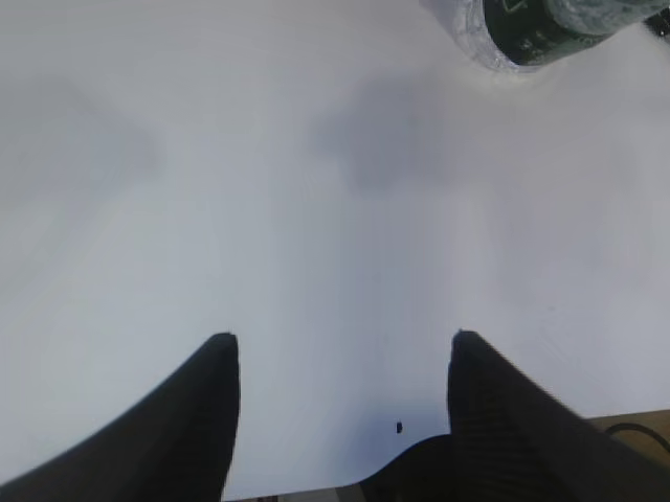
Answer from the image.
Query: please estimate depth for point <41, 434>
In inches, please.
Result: Around 10.2 in.
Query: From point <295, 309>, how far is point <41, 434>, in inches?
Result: About 5.5 in, straight-line.
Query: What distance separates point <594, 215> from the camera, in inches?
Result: The camera is 12.0 in from point <594, 215>.
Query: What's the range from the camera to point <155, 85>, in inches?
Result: It's about 10.5 in away.
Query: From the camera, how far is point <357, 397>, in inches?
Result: It's roughly 11.2 in from the lens.
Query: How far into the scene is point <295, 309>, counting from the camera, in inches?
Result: That's 11.0 in.
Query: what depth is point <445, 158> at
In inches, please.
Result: About 11.4 in.
